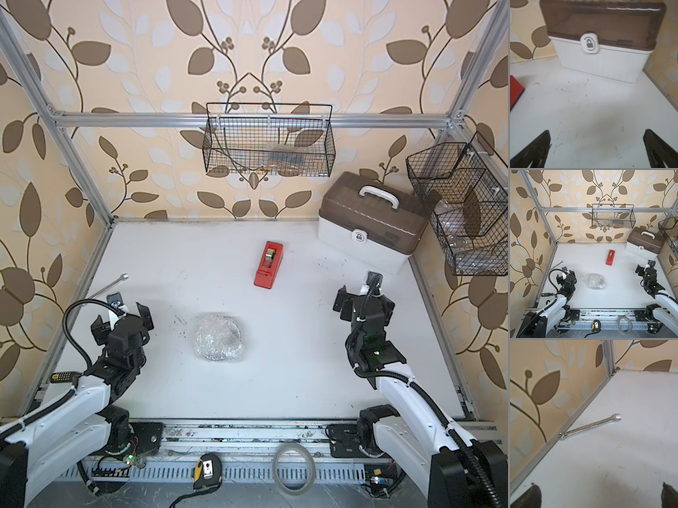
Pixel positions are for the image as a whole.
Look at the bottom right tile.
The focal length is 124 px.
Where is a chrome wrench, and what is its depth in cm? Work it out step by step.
Pixel: (589, 427)
Edge pixels: (558, 436), (621, 415)
Size in the image = √((621 - 558)² + (436 - 415)²) = 66 px
Real size ≈ 16.9 cm
Distance = focal length · real size / size in the image = 124 · 16.9 / 66 = 31.8 cm
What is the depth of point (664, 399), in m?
0.348
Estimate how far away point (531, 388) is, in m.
0.284
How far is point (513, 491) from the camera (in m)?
0.255
